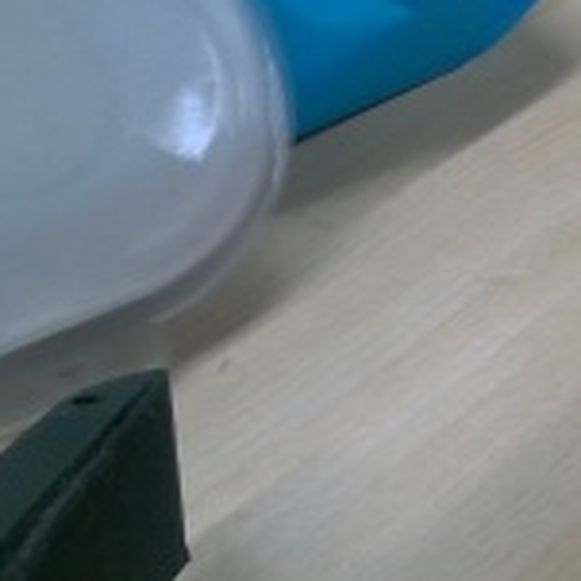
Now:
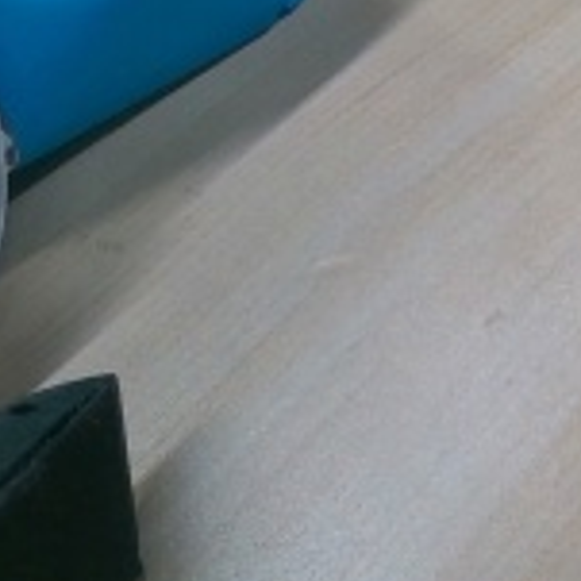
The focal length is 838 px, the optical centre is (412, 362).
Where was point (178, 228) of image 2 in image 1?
[378, 220]
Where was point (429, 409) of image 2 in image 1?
[566, 404]
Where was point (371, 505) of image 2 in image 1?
[514, 471]
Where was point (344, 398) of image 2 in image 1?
[501, 382]
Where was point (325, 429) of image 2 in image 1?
[483, 404]
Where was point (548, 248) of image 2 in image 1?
out of view
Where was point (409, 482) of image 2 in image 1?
[546, 458]
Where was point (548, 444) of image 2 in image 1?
out of view
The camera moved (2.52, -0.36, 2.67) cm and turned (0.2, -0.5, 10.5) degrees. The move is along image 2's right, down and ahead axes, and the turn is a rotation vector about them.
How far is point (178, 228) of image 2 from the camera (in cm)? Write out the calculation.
In image 1: (378, 220)
Lens distortion: small
Corrected for the turn = (378, 220) rotated by (-0.2, 0.5, -10.5) degrees = (360, 231)
Parallax in x = 360 - 178 = 182 px
Pixels from centre = 360 - 412 = -52 px
Depth = (focal length · move right - pixels from centre · move ahead) / parallax = (838 · 2.52 - (-52) · 2.67) / 182 = (2111.76 - (-138.84)) / 182 = 2250.6 / 182 = 12.4 cm
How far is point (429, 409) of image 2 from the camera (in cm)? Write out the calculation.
In image 1: (566, 404)
Lens distortion: small
Corrected for the turn = (566, 404) rotated by (-0.2, 0.5, -10.5) degrees = (579, 377)
Parallax in x = 579 - 429 = 150 px
Pixels from centre = 579 - 412 = 167 px
Depth = (focal length · move right - pixels from centre · move ahead) / parallax = (838 · 2.52 - 167 · 2.67) / 150 = (2111.76 - 445.89) / 150 = 1665.87 / 150 = 11.1 cm
